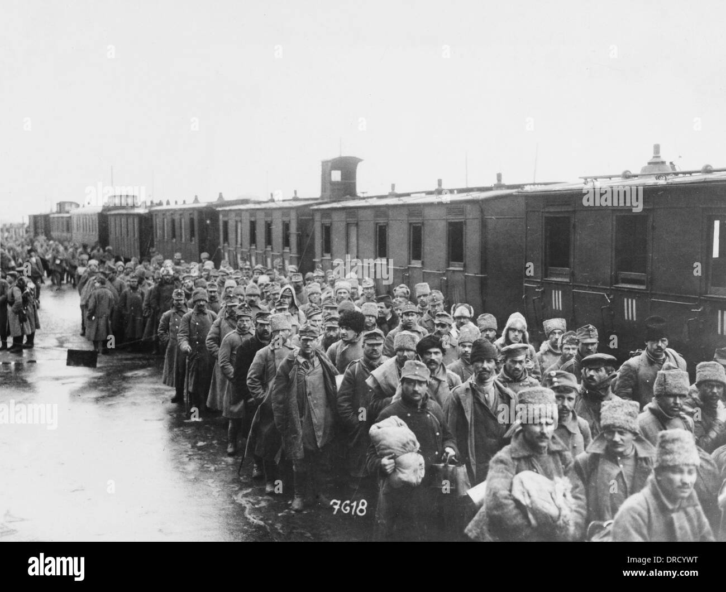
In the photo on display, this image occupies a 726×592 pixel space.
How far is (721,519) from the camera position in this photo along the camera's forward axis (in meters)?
4.51

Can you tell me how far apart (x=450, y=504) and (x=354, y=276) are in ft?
31.8

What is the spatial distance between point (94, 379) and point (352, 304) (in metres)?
5.69

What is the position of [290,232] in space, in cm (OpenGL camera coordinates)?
(-215, 188, -2112)

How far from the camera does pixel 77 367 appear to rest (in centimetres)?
1295

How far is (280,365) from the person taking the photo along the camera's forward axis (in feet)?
20.8

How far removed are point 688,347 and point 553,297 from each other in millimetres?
2628

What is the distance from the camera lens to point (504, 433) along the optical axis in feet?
16.5

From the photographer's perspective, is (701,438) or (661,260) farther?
(661,260)

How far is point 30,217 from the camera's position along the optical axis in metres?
59.9

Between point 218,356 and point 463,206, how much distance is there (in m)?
5.77

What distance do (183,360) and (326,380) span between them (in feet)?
15.3

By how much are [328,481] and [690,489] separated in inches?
135

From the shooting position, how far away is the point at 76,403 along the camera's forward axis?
33.5 ft

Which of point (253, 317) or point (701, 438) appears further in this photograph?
point (253, 317)

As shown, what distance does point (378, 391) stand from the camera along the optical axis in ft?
18.6

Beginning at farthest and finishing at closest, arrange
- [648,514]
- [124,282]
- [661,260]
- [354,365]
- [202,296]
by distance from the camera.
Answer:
[124,282] → [202,296] → [661,260] → [354,365] → [648,514]

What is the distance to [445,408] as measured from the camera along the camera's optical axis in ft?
17.1

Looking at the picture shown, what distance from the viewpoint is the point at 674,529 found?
13.1ft

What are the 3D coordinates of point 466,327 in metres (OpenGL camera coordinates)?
(1.00, -0.31, -6.88)

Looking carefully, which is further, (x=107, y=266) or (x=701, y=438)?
(x=107, y=266)

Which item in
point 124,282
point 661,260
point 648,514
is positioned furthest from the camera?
point 124,282

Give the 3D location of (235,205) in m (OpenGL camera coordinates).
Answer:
(-5.00, 3.56, -27.89)
